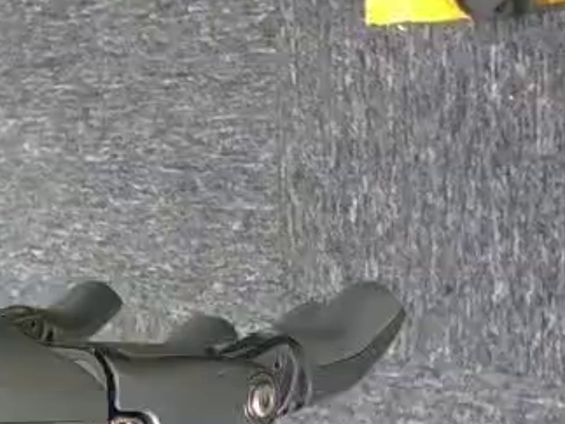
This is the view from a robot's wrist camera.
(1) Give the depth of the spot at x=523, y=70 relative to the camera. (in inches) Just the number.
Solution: 22.8
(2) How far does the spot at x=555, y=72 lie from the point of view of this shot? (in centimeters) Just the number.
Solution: 56.8
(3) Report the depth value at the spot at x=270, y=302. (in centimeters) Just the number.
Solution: 71.4
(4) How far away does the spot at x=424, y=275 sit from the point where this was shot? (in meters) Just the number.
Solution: 0.636
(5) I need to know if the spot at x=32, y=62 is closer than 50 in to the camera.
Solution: Yep.
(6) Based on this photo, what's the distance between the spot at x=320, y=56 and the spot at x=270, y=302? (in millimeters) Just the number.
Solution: 228
